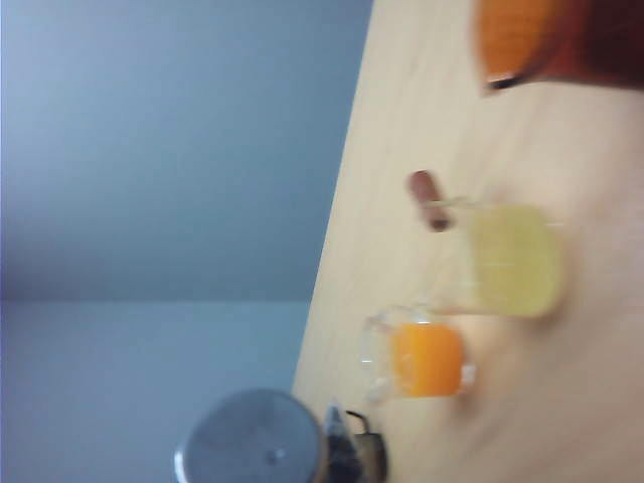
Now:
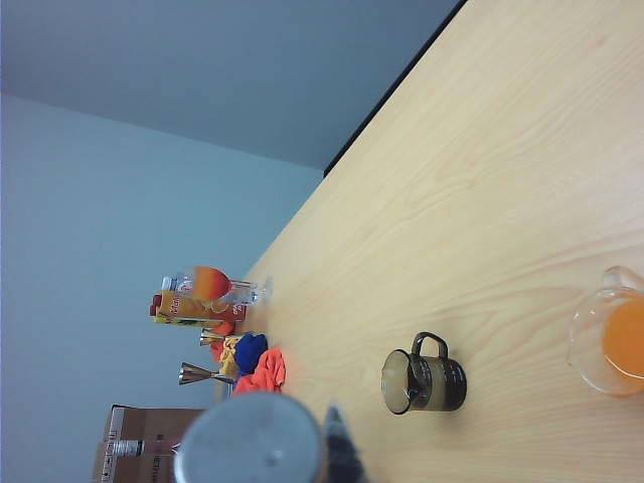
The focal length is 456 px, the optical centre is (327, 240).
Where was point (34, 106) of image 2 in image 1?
[109, 305]
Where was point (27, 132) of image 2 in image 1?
[103, 328]
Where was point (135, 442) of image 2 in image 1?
out of view
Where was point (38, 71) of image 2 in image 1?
[108, 275]
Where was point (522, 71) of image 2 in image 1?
[370, 183]
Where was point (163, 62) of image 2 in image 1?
[206, 244]
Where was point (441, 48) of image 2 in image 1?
[342, 180]
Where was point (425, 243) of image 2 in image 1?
[354, 335]
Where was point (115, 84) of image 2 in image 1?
[170, 270]
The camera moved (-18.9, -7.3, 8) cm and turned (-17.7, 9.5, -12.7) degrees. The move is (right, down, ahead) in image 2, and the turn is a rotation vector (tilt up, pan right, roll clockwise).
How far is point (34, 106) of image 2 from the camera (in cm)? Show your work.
Same point in image 1: (109, 305)
Lens distortion: small
Without the rotation = (109, 305) rotated by (17.7, -9.5, 12.7) degrees = (7, 98)
Parallax in x = 7 - 34 = -27 px
Pixels from centre = 7 - 327 = -320 px
Depth = (focal length · move right - pixels from centre · move ahead) / parallax = (456 · (-18.9) - (-320) · 8) / (-27) = (-8618.4 - (-2560)) / (-27) = -6058.4 / (-27) = 224.4 cm
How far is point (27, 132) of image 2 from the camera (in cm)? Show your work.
Same point in image 1: (103, 328)
Lens distortion: small
Without the rotation = (103, 328) rotated by (17.7, -9.5, 12.7) degrees = (-1, 122)
Parallax in x = -1 - 27 = -28 px
Pixels from centre = -1 - 327 = -328 px
Depth = (focal length · move right - pixels from centre · move ahead) / parallax = (456 · (-18.9) - (-328) · 8) / (-28) = (-8618.4 - (-2624)) / (-28) = -5994.4 / (-28) = 214.1 cm
